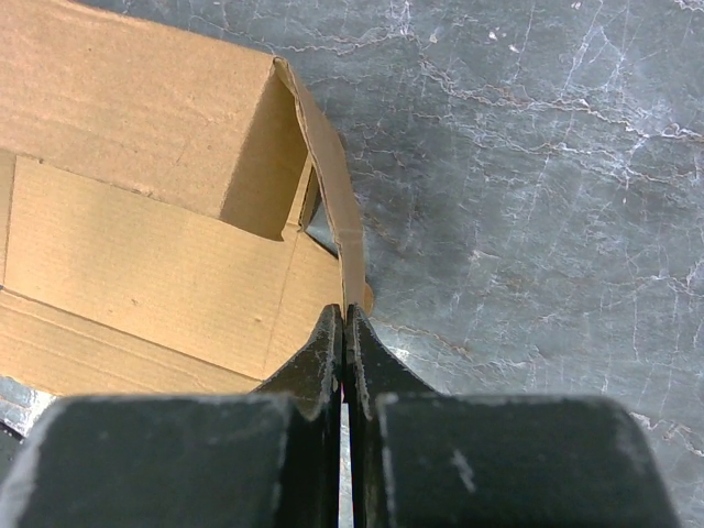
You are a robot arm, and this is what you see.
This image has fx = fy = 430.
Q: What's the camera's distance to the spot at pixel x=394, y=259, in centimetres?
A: 21.4 cm
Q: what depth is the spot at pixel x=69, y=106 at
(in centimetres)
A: 12.6 cm
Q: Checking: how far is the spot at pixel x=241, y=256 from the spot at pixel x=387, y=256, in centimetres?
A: 7.5 cm
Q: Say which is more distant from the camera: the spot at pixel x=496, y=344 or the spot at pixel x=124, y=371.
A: the spot at pixel x=124, y=371
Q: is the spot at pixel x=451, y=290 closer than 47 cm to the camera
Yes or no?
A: yes
